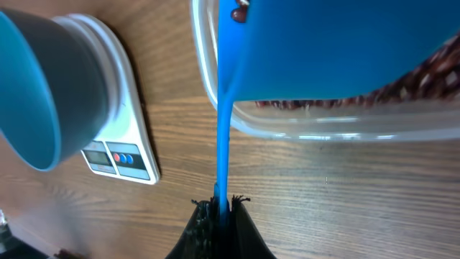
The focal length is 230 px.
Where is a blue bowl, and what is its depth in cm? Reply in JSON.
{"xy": [53, 93], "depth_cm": 19.2}
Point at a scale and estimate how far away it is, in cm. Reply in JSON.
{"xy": [118, 157], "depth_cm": 32.0}
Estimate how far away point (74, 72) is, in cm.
21.5
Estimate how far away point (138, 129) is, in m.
0.281
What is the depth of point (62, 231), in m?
0.577
